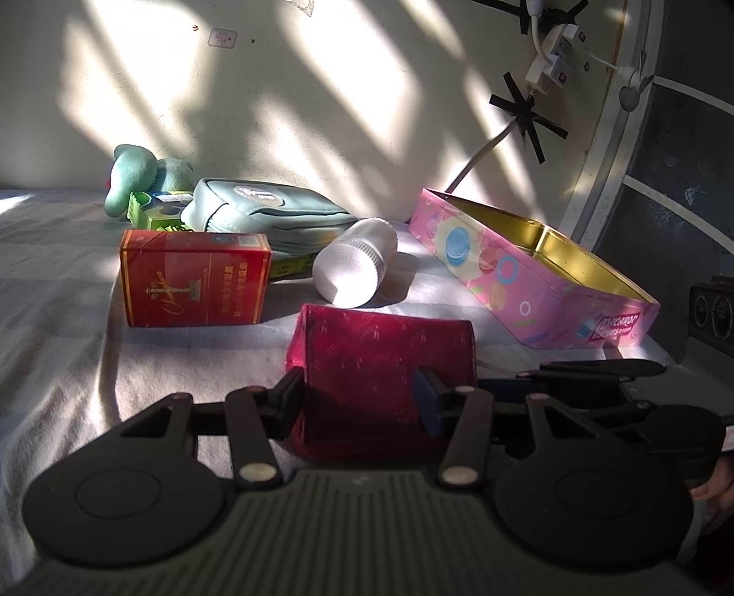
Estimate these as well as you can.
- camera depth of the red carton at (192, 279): 7 in
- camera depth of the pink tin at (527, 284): 11 in
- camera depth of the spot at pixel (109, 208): 11 in
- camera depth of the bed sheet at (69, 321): 6 in
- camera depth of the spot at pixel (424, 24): 15 in
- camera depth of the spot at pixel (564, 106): 20 in
